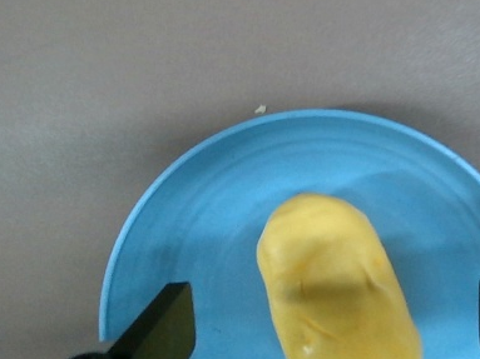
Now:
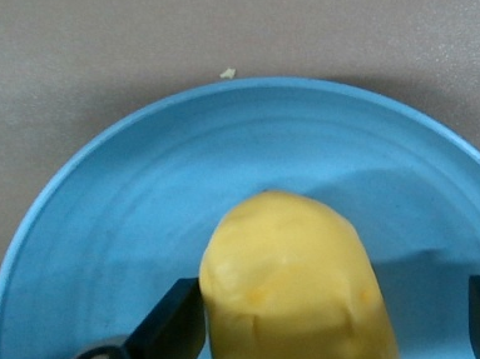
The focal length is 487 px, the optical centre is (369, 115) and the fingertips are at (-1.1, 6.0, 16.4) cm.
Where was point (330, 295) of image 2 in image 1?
[352, 263]
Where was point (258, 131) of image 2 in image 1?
[288, 151]
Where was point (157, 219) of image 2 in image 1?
[215, 225]
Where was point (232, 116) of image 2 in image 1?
[267, 142]
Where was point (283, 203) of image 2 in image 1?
[314, 201]
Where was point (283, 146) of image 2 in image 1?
[308, 161]
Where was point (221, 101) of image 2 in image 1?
[257, 132]
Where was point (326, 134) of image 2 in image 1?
[340, 149]
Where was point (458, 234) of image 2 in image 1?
[446, 217]
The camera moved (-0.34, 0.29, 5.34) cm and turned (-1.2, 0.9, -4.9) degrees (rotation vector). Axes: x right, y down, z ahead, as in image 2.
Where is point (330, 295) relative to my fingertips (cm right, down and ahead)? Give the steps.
Same point in image 1: (352, 263)
Lens distortion: small
Without the rotation = (352, 263) rotated by (1.2, -0.9, 4.9) degrees = (332, 250)
Shift in y = 250 - 295 = -45 px
Pixels from centre = 250 - 115 = 135 px
Depth = (focal length * move down - pixels from centre * move ahead) / shift = (487 * 0.29 - 135 * 5.34) / (-45) = (141.23 - 720.9) / (-45) = -579.67 / (-45) = 12.9 cm
Right of the camera = (x - centre x) * depth / focal length = (330 - 369) * 12.9 / 487 = -1.0 cm
Down from the camera = (y - centre y) * depth / focal length = (295 - 115) * 12.9 / 487 = 4.8 cm
From the fingertips = (right, down, depth) - fingertips = (-1.0, 4.8, 12.9) - (-1.1, 6.0, 16.4) = (0.1, -1.2, -3.5) cm
Is that point where the fingertips would close? maybe
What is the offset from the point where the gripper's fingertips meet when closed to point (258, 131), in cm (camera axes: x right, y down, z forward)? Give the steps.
Same point in image 1: (288, 151)
Lens distortion: small
Without the rotation = (288, 151) rotated by (1.2, -0.9, 4.9) degrees = (278, 133)
Shift in x = 278 - 258 = 20 px
Pixels from centre = 278 - 369 = -91 px
Depth = (focal length * move right - pixels from centre * move ahead) / shift = (487 * (-0.34) - (-91) * 5.34) / 20 = (-165.58 - (-485.94)) / 20 = 320.36 / 20 = 16.0 cm
Right of the camera = (x - centre x) * depth / focal length = (258 - 369) * 16.0 / 487 = -3.6 cm
Down from the camera = (y - centre y) * depth / focal length = (131 - 115) * 16.0 / 487 = 0.5 cm
From the fingertips = (right, down, depth) - fingertips = (-3.6, 0.5, 16.0) - (-1.1, 6.0, 16.4) = (-2.5, -5.5, -0.4) cm
Is that point where the fingertips would close? no
